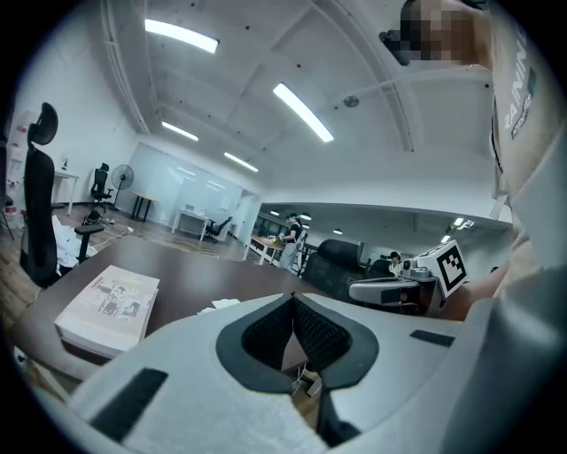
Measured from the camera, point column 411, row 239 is 451 cm away.
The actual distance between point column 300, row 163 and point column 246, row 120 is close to 226 cm.
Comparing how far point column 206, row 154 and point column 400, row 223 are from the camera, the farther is point column 400, row 223.
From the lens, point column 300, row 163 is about 449 cm away.
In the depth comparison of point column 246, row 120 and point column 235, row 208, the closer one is point column 246, row 120.
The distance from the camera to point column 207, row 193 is 447 cm.
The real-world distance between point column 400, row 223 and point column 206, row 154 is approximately 843 cm.
